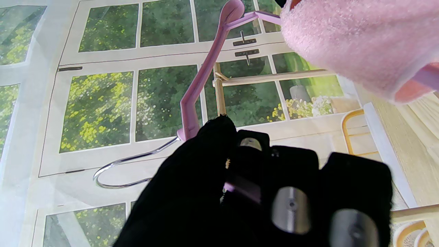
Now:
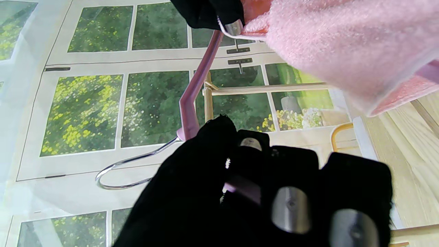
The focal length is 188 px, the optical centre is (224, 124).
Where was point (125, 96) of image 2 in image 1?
[137, 92]
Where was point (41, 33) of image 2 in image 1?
[52, 34]
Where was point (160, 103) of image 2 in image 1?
[170, 97]
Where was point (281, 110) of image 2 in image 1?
[290, 99]
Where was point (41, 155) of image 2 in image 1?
[60, 151]
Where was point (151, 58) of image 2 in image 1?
[159, 54]
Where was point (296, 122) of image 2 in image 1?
[306, 110]
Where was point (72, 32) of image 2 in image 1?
[82, 32]
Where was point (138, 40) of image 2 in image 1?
[146, 37]
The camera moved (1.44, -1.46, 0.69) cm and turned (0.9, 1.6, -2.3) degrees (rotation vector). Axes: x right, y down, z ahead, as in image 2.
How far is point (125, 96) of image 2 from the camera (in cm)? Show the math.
In image 1: (137, 92)
Lens distortion: small
Without the rotation = (137, 92) rotated by (-0.9, -1.6, 2.3) degrees = (132, 91)
Parallax in x = 132 − 125 = 7 px, too small to triangulate
Depth by eye ≈ 50.1 cm
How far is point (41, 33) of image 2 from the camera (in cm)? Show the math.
In image 1: (52, 34)
Lens distortion: small
Without the rotation = (52, 34) rotated by (-0.9, -1.6, 2.3) degrees = (47, 28)
Parallax in x = 47 − 41 = 6 px, too small to triangulate
Depth by eye ≈ 56.3 cm
